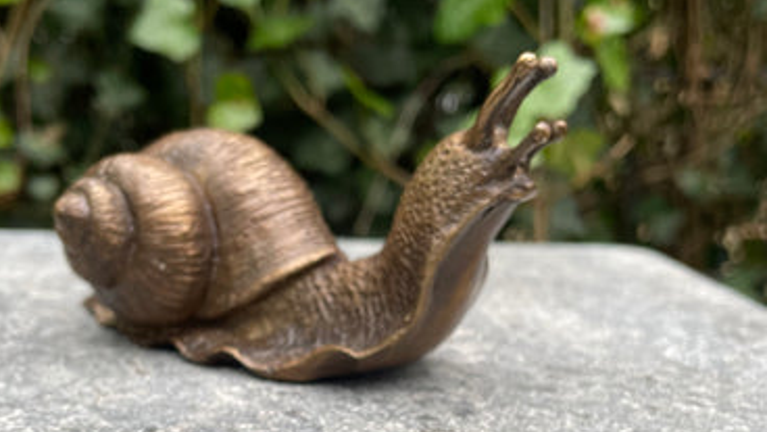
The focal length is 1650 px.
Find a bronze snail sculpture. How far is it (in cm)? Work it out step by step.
Position in the image: (280, 255)
Edge pixels: (80, 272), (530, 193)
Span in the image = √((530 − 80)² + (272 − 193)²) = 457 px
True span ≈ 11.7 cm
Depth = focal length × true span ÷ span in the image = 1650 × 11.7 ÷ 457 = 42.2 cm
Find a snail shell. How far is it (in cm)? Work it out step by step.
Position in the image: (190, 228)
Edge pixels: (63, 243), (319, 211)
Span in the image = √((319 − 63)² + (243 − 211)²) = 258 px
True span ≈ 6.7 cm
Depth = focal length × true span ÷ span in the image = 1650 × 6.7 ÷ 258 = 42.8 cm
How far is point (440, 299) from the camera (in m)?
0.397
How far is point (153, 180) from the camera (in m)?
0.424
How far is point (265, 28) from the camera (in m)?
0.627
